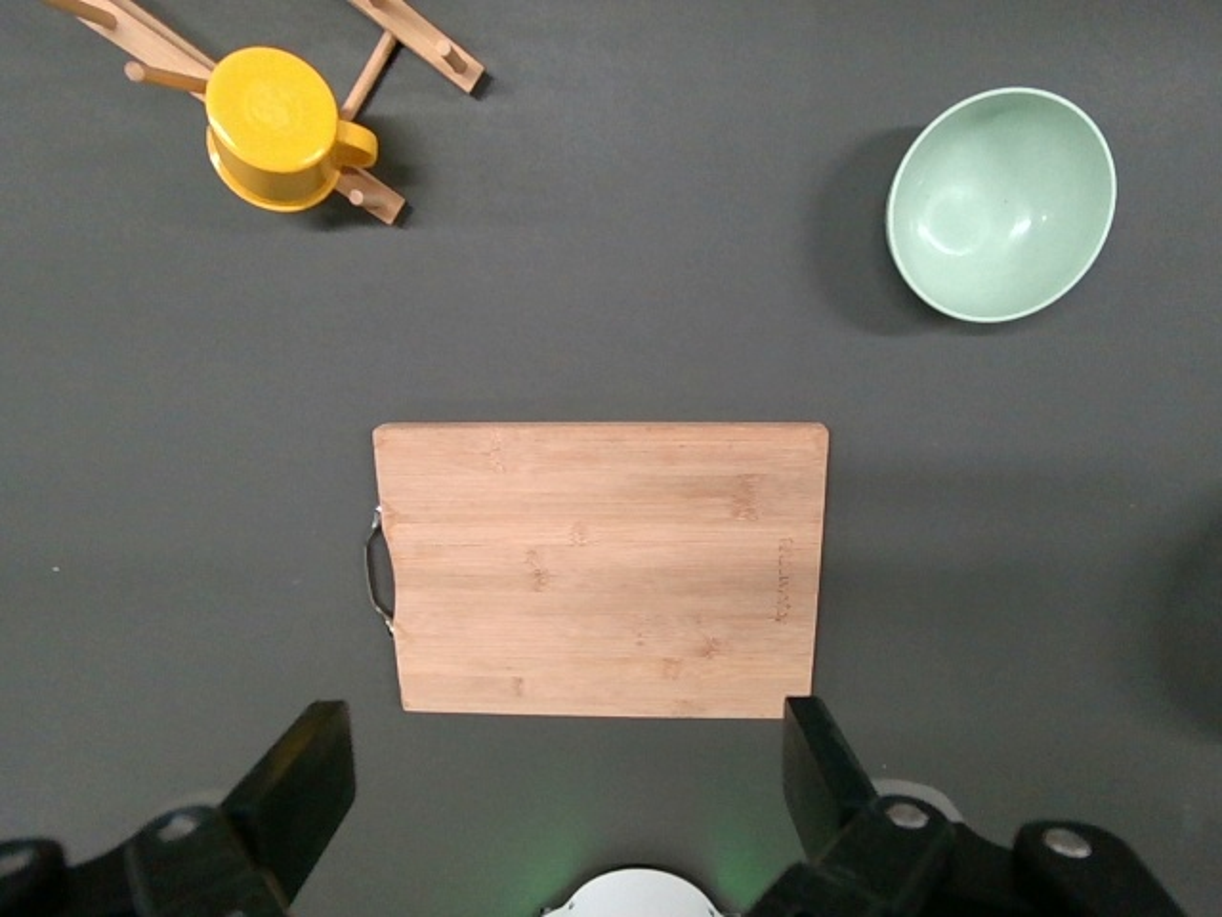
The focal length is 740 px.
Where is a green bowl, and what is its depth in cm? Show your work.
Location: (1003, 190)
Edge pixels: (926, 129), (1077, 280)
Size in the image = sqrt((1077 - 926)**2 + (280 - 129)**2) = 214 px
Physical size ~ 13.4 cm
Depth = focal length * physical size / size in the image = 740 * 13.4 / 214 = 46.3 cm
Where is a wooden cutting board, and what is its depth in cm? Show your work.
Location: (592, 568)
Edge pixels: (394, 571), (818, 571)
Size in the image = 818 - 394 = 424 px
Physical size ~ 32.3 cm
Depth = focal length * physical size / size in the image = 740 * 32.3 / 424 = 56.4 cm
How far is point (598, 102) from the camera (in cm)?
48.7
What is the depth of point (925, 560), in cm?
56.2
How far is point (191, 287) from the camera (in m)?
0.531
